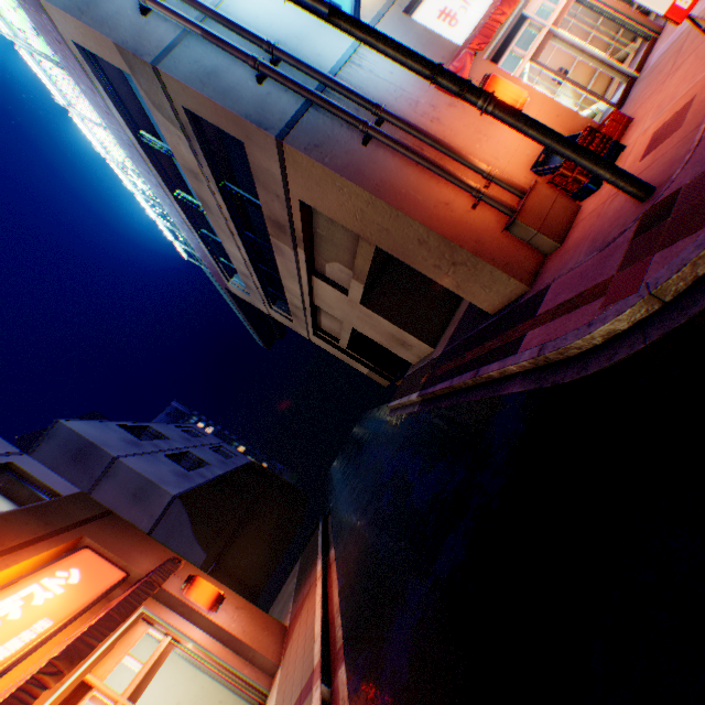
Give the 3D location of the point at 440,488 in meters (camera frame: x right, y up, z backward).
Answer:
(1.46, -2.27, -5.89)

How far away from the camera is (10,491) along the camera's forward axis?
29.6 feet

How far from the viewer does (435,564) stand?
4617 millimetres

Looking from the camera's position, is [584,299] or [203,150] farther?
[203,150]

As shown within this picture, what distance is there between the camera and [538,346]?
498cm

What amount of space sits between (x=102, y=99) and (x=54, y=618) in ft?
39.6

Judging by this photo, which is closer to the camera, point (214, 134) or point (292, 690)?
point (292, 690)

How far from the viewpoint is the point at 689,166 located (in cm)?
399

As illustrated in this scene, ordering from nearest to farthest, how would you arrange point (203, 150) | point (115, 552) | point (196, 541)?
point (115, 552)
point (203, 150)
point (196, 541)

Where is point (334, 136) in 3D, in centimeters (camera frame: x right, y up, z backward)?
(-37, 439, -714)

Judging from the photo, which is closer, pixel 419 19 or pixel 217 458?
pixel 419 19

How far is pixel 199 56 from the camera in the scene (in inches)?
287

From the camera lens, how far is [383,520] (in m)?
7.71

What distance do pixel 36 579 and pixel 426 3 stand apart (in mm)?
14687

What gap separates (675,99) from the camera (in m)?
5.45

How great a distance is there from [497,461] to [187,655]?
25.4ft

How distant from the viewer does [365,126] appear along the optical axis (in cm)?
682

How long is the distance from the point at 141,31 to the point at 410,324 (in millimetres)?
10447

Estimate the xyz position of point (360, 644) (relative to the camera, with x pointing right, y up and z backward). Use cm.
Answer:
(12, -440, -530)

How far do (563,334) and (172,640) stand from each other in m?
9.51

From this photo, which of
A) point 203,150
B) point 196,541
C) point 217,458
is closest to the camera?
point 203,150

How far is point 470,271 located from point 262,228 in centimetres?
862

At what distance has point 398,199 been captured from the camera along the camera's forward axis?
695 centimetres
